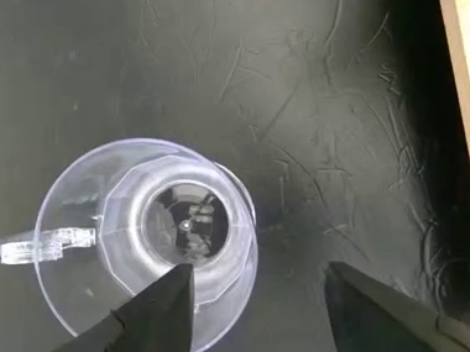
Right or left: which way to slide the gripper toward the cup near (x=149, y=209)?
left

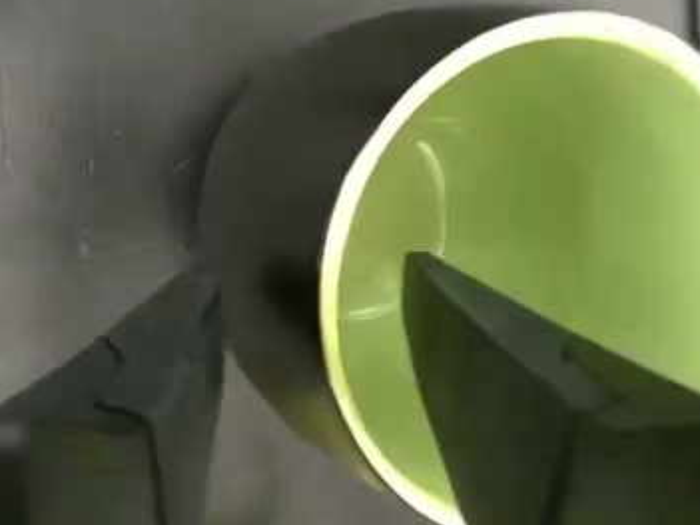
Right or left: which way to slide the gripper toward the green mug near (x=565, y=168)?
right

